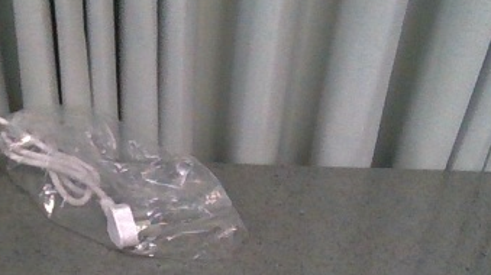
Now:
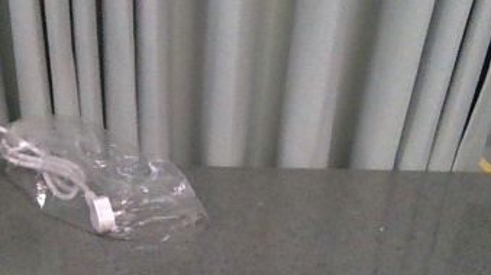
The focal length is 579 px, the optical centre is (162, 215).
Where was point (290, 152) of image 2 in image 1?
[330, 149]
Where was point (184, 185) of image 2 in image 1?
[218, 193]
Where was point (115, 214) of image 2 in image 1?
[138, 228]
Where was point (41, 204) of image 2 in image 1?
[49, 211]
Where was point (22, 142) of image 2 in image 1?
[25, 136]
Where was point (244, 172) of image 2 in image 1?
[279, 172]
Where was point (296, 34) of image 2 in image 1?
[344, 13]
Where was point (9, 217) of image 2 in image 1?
[11, 228]
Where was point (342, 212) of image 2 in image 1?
[397, 222]
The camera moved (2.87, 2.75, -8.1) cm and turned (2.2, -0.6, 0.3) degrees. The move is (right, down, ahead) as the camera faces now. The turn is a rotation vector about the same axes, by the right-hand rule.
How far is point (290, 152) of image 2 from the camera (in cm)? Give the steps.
Match in image 1: (330, 149)
Lens distortion: small
With the camera's turn undone = (330, 149) rotated by (-2.2, 0.6, -0.3) degrees = (336, 170)
Disparity in x = 336 − 290 = 46 px
Pixels from centre = 336 − 162 = 174 px
Depth = (focal length × move right − pixels from centre × move ahead) / disparity = (579 × 2.87 − 174 × (-8.1)) / 46 = (1661.73 − (-1409.4)) / 46 = 3071.13 / 46 = 66.8 cm
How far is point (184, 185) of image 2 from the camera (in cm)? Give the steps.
Match in image 1: (218, 193)
Lens distortion: small
With the camera's turn undone = (218, 193) rotated by (-2.2, 0.6, -0.3) degrees = (224, 215)
Disparity in x = 224 − 184 = 40 px
Pixels from centre = 224 − 162 = 62 px
Depth = (focal length × move right − pixels from centre × move ahead) / disparity = (579 × 2.87 − 62 × (-8.1)) / 40 = (1661.73 − (-502.2)) / 40 = 2163.93 / 40 = 54.1 cm
